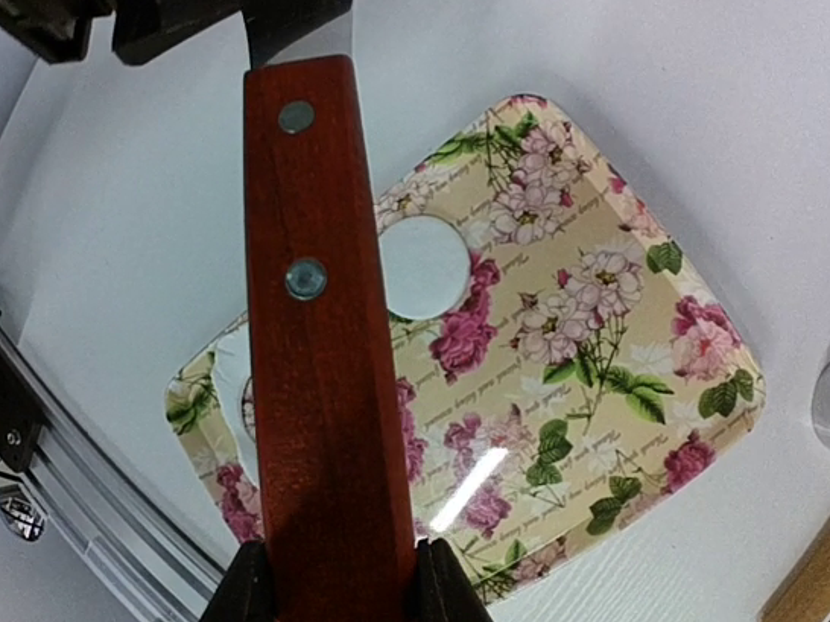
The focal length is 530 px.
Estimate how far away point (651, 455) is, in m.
0.229
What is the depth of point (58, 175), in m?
0.404
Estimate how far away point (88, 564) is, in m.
0.343
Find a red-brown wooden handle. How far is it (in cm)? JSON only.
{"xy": [329, 429], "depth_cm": 8.2}
